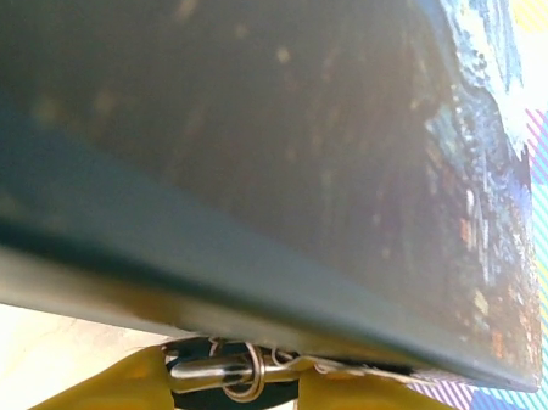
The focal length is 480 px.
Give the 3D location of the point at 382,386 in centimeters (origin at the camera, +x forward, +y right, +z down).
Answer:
(7.6, 1.7, 2.8)

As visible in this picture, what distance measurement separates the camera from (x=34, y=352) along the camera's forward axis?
0.457ft

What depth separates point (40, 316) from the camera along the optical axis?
13.9 centimetres

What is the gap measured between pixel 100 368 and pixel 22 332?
1.51 inches

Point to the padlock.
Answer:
[212, 366]

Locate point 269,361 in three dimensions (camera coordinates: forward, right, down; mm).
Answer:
(81, -1, 27)

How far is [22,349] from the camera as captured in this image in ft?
0.444

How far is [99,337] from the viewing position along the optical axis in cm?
16.1

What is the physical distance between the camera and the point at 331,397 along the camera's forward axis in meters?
0.072

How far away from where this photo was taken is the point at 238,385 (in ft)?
0.255

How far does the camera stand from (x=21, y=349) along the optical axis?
0.444 ft

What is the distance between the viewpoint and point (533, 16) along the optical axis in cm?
59.0
